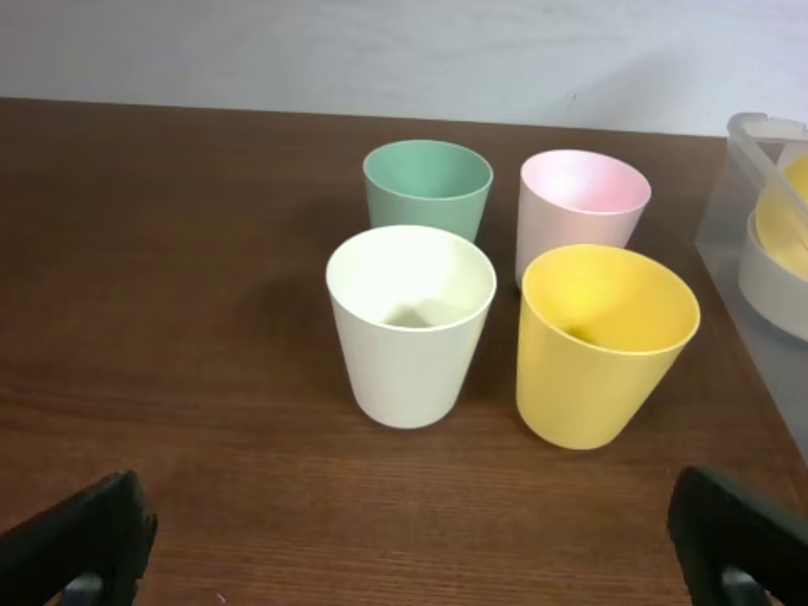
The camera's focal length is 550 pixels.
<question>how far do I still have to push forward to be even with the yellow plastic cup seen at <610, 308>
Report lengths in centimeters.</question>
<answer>About 18.6 centimeters, forward only.</answer>
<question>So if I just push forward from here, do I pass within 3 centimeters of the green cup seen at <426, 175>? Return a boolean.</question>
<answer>True</answer>
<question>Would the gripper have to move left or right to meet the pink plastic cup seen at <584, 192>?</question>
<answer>Right!</answer>
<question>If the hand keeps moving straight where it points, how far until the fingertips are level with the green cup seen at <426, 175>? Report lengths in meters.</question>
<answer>Around 0.296 meters forward.</answer>
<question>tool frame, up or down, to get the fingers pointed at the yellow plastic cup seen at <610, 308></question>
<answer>It's down in the gripper's frame.</answer>
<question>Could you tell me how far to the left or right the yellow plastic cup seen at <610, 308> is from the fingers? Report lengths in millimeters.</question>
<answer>Around 102 millimeters to the right.</answer>
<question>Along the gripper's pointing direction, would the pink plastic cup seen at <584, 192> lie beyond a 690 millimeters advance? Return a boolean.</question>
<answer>False</answer>
